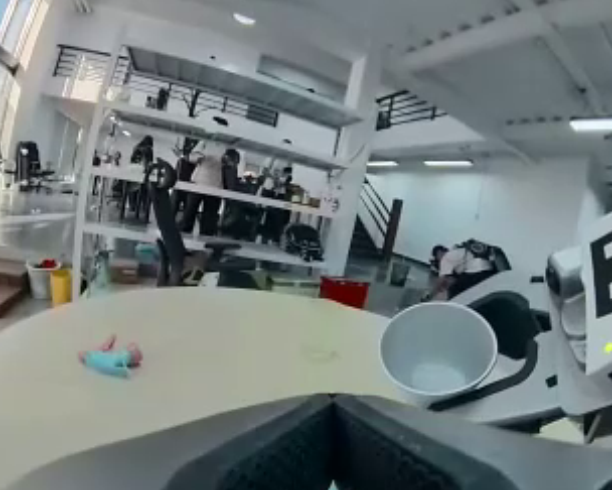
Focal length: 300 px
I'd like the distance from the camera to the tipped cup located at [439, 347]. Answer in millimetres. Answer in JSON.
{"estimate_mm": 204}
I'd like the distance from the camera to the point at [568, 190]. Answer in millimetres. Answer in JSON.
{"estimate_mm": 3664}
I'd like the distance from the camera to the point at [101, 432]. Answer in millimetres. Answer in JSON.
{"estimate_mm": 261}
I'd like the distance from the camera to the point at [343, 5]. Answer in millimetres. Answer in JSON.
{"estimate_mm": 2261}
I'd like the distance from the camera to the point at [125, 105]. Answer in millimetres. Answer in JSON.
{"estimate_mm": 1672}
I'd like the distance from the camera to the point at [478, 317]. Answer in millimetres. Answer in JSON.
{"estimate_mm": 183}
